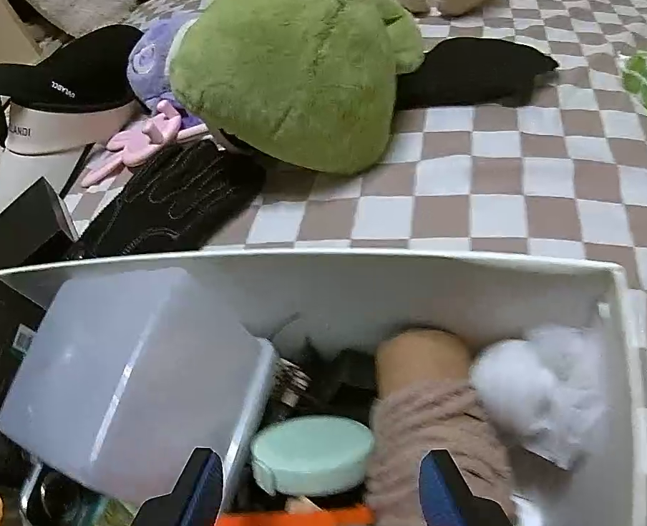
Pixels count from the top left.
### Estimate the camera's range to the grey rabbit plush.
I'd need a view that shows the grey rabbit plush, and this one doesn't.

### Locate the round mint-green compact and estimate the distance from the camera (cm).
(310, 454), 15.2 cm

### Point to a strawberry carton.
I don't see the strawberry carton anywhere in the frame.

